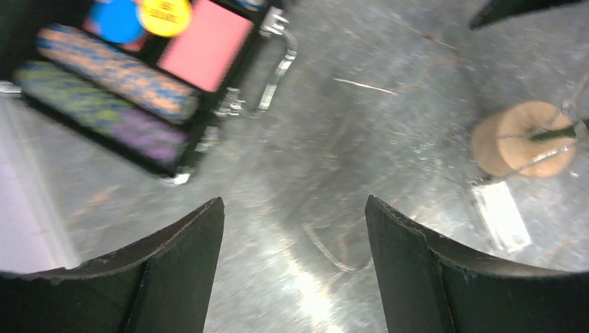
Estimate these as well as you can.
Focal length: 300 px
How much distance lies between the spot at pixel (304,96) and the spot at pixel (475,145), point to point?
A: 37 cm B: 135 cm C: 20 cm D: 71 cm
C: 20 cm
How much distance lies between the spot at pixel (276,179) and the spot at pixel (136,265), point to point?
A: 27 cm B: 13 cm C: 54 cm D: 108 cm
A: 27 cm
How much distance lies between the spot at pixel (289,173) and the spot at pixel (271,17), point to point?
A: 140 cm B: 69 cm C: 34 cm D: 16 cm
D: 16 cm
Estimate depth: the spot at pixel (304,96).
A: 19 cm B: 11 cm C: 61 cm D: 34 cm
D: 34 cm
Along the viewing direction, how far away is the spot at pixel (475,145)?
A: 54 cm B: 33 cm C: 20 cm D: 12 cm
B: 33 cm
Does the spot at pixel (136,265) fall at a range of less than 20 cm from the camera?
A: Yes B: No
A: Yes
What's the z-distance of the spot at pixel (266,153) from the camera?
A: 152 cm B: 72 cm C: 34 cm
C: 34 cm
